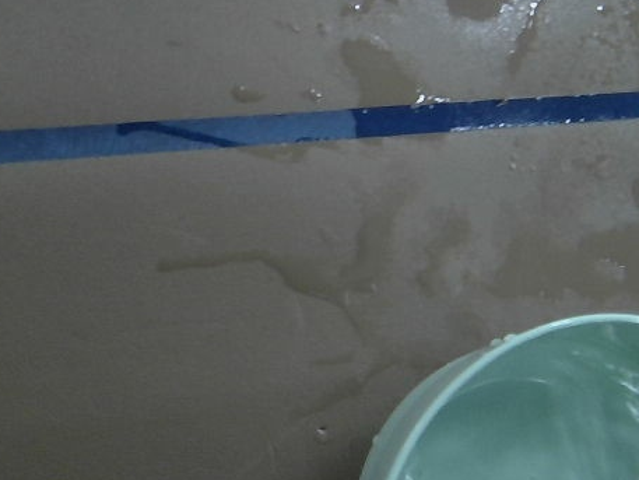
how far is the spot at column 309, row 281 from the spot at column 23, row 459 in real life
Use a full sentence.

A straight line from the spot at column 23, row 459 to the spot at column 309, row 281 would be 9.7 centimeters long.

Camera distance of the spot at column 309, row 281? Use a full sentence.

The range from the camera to the spot at column 309, row 281 is 20.7 centimeters.

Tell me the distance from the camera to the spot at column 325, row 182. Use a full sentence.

In camera coordinates, the spot at column 325, row 182 has a depth of 21.0 centimeters.

